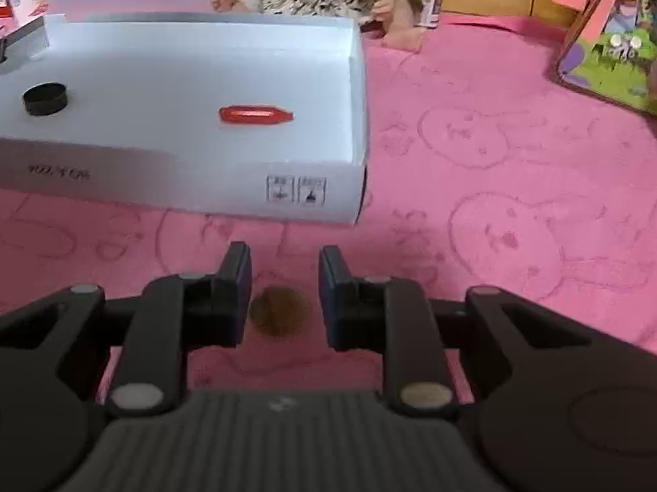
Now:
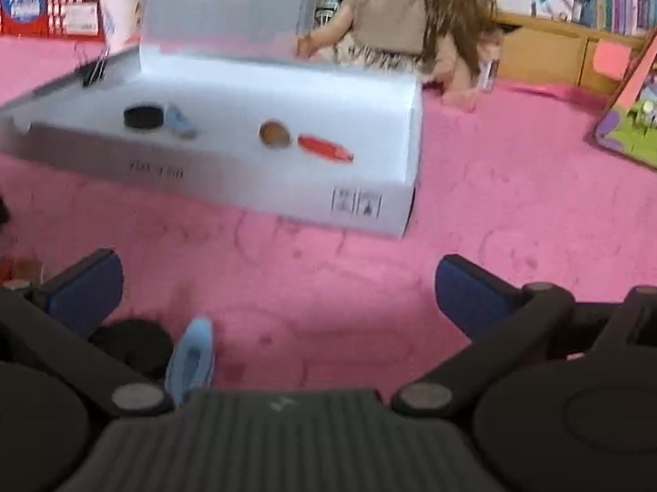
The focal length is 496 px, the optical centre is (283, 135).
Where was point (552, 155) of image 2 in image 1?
[513, 98]
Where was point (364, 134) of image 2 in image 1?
[300, 98]
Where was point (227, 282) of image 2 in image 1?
hidden
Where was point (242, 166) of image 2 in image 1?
[154, 159]
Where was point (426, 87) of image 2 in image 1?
[364, 29]
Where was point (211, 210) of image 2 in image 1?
[126, 214]
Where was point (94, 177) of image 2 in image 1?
out of view
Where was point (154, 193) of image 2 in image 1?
[61, 198]
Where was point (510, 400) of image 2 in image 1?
on the gripper
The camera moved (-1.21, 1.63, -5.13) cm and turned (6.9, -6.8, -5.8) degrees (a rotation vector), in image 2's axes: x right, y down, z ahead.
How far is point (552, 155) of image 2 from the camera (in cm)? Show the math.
Match in image 1: (513, 98)
Lens distortion: too large to triangulate
Estimated depth ~ 39.0 cm
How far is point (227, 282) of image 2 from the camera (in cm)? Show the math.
Match in image 1: hidden, so can't triangulate
Estimated depth ~ 23.3 cm
